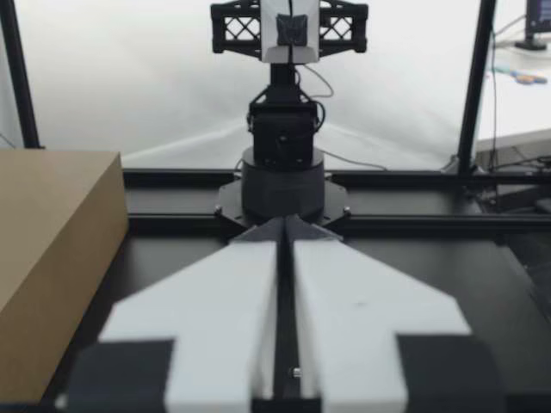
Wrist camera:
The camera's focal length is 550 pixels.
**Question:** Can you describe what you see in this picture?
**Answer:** My white gripper fingers point across a dark work surface toward a black mechanical stand, with a brown box on the left and a pale backdrop behind.

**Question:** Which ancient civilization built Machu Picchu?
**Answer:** The Inca

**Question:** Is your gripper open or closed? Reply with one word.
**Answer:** Closed

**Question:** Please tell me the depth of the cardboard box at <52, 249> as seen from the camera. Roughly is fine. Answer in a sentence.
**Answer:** In this image, the depth of the cardboard box at <52, 249> is roughly 53 centimetres.

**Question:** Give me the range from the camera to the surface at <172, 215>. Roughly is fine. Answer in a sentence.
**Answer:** In camera coordinates, the surface at <172, 215> has a depth of 80 centimetres.

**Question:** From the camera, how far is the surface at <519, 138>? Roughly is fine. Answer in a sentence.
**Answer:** Seen from the camera, the surface at <519, 138> lies at a depth of 116 centimetres.

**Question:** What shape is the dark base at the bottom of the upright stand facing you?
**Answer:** The base is roughly cylindrical.

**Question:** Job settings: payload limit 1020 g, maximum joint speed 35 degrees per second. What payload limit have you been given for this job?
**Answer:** The payload limit is 1020 g.

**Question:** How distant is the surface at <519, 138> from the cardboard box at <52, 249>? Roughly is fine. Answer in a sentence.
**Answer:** Going straight from the cardboard box at <52, 249> to the surface at <519, 138> covers 97 centimetres.

